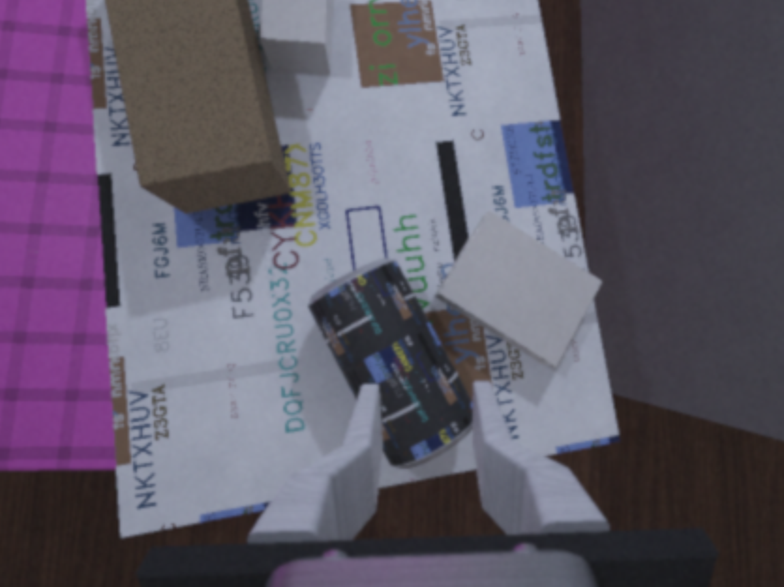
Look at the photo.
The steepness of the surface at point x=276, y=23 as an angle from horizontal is 0°.
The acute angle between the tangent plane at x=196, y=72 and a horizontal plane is 0°.
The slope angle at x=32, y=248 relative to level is 0°.
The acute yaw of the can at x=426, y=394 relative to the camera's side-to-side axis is 62°.
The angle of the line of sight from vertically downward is 5°.
